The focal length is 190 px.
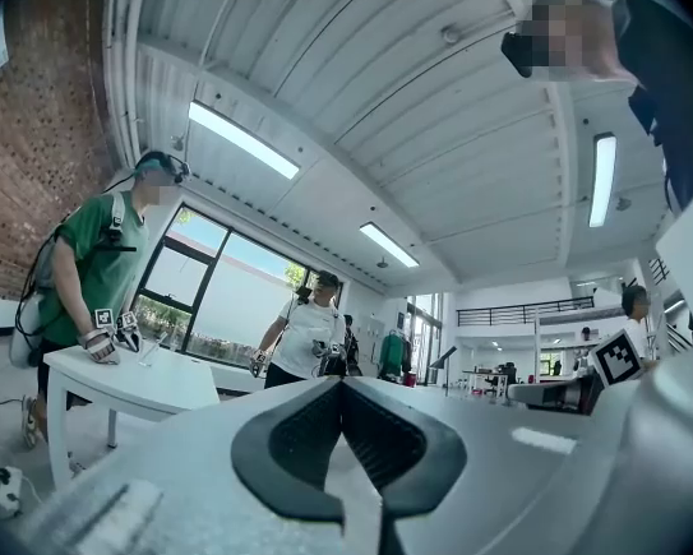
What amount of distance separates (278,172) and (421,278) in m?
3.46

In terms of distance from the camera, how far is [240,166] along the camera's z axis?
2043mm

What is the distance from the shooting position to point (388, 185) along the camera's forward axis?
2067 mm

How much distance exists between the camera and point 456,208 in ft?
6.97

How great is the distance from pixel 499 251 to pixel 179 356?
13.012 feet

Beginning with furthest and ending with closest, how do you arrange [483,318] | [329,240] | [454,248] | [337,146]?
[483,318] → [329,240] → [454,248] → [337,146]

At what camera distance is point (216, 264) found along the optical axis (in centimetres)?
267.5

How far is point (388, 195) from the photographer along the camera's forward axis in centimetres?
215.2

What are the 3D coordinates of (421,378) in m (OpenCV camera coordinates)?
(2.217, 2.922, 5.021)

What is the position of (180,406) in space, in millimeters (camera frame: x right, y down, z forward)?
(-479, 375, 380)

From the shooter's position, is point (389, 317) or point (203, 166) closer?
point (203, 166)

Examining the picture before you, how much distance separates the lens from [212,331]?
2.51 meters

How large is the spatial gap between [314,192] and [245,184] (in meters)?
1.01

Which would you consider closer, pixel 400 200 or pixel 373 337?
pixel 400 200

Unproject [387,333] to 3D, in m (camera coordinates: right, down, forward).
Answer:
(1.040, 1.417, 4.698)

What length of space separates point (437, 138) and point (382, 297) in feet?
12.65

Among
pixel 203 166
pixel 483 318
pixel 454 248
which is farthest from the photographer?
pixel 483 318

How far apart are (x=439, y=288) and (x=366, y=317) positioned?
1.65m

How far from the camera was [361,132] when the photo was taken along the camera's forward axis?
1523 millimetres

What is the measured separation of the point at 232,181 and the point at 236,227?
2.669 feet

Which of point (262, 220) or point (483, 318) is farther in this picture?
point (483, 318)

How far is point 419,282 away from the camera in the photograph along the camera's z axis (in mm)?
4172

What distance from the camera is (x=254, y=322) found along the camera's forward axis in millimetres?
3015
